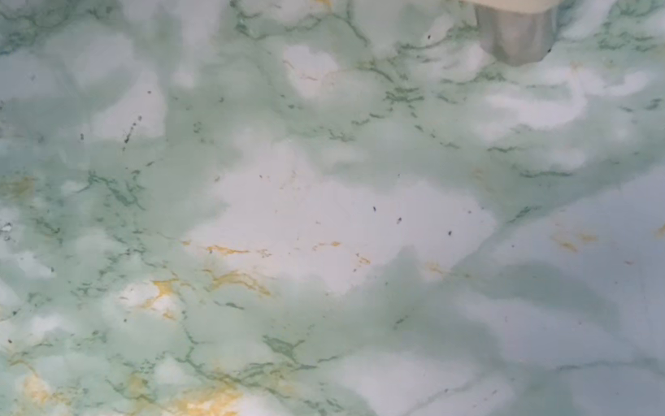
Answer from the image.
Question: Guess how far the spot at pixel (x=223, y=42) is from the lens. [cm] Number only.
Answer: 22.5

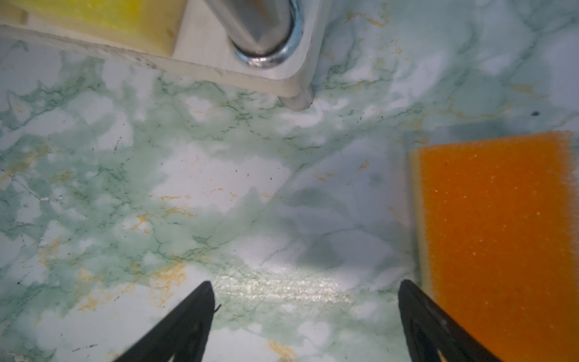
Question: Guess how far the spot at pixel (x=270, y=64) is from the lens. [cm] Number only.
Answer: 7.8

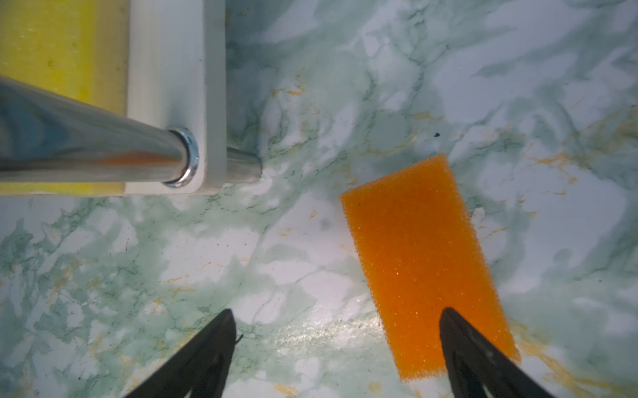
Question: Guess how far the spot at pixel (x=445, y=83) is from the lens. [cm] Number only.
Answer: 14.6

